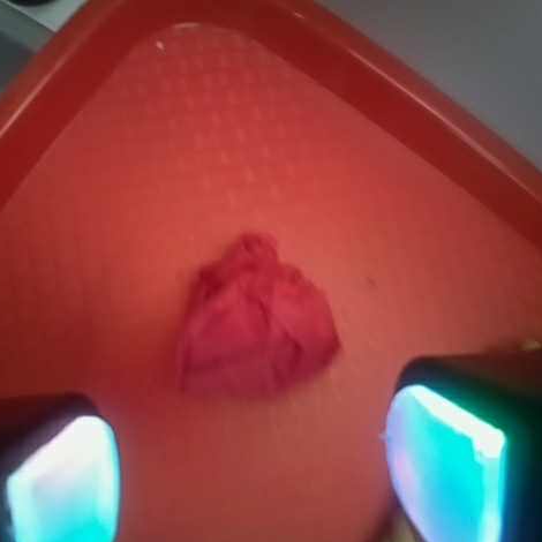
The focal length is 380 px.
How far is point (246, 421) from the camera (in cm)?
13.1
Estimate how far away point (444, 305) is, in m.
0.148
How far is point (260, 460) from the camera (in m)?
0.130
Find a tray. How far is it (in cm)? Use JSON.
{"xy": [170, 127], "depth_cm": 14.1}
